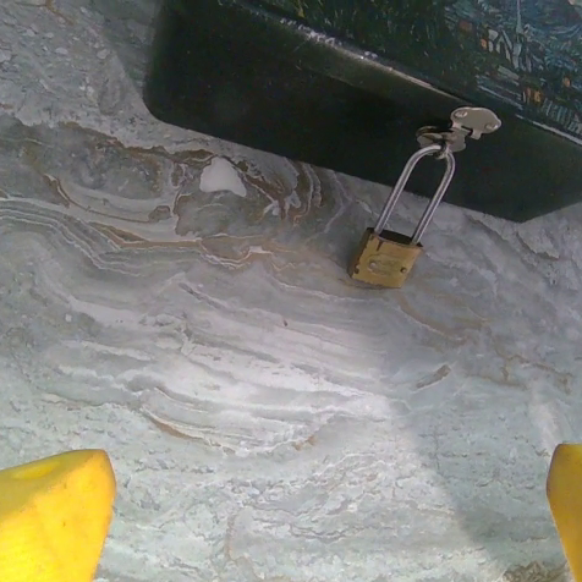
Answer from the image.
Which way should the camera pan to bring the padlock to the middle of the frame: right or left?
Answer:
right
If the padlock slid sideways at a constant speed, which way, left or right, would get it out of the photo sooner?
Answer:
right
